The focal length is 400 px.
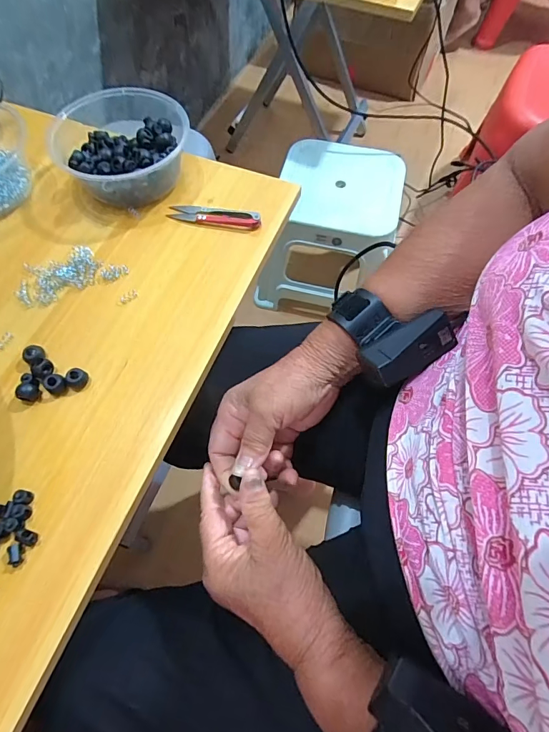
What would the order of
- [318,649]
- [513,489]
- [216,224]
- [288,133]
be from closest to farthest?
[513,489], [318,649], [216,224], [288,133]

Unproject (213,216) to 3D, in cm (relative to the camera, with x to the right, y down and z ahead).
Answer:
(-6.6, -16.2, 43.3)

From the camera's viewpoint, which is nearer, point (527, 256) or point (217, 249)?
point (527, 256)

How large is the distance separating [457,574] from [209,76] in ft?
5.098

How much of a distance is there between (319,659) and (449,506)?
125 millimetres

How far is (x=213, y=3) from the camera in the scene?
112.2cm

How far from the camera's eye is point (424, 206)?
45.16 inches

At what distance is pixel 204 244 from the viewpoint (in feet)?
1.370

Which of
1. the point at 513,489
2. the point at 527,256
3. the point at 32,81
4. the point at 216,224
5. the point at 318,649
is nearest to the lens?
the point at 513,489

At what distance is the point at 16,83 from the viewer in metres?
0.674

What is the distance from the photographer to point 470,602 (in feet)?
0.656

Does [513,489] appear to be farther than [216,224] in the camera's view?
No

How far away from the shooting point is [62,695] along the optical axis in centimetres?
27.8

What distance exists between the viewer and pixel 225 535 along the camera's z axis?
29.7 cm

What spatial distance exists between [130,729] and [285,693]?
0.356 feet

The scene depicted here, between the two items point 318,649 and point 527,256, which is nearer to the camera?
point 527,256

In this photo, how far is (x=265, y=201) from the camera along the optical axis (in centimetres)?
43.8

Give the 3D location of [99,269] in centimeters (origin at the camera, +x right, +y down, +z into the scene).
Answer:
(-17.6, -9.7, 40.1)

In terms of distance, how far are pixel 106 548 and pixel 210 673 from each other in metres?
0.115

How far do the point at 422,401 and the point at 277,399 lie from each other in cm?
10.3

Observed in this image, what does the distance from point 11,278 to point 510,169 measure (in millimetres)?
448

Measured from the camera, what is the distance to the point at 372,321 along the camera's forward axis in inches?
12.09

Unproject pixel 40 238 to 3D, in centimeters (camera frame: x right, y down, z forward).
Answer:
(-24.7, -13.5, 42.3)
